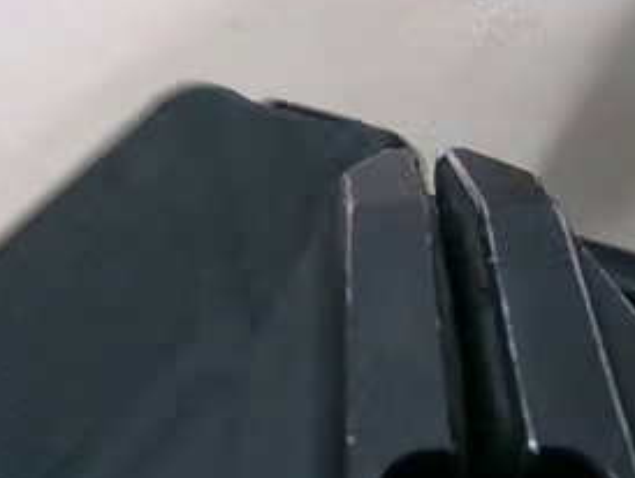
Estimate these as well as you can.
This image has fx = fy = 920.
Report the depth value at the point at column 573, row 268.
6.9 cm

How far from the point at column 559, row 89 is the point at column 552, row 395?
28.3 cm

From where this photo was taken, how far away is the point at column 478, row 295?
6.8 cm

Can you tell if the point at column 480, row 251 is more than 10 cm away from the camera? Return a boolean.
false

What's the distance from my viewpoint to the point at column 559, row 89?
32.6 cm

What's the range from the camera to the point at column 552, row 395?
6.0 cm

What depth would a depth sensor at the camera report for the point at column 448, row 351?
6.4 cm

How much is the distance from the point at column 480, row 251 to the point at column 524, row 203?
0.8 cm

